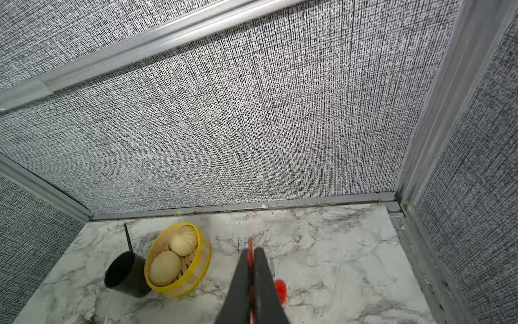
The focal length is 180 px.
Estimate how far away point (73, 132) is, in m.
0.496
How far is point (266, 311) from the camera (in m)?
0.061
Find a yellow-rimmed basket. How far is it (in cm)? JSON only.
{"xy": [184, 285], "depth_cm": 44.2}
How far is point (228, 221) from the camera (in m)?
0.569
